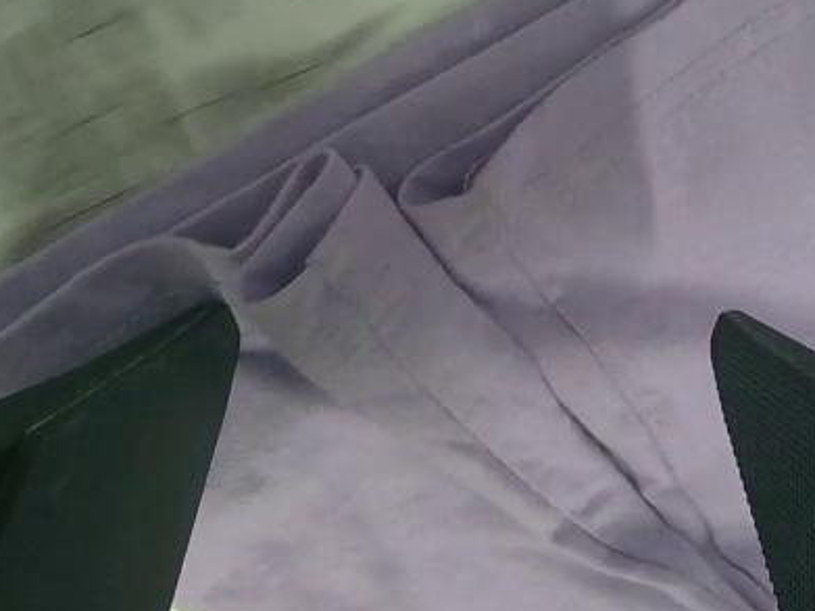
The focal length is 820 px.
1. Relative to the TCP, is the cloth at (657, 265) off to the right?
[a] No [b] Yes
[b]
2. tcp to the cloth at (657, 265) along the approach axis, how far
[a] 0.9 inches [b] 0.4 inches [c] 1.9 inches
[a]
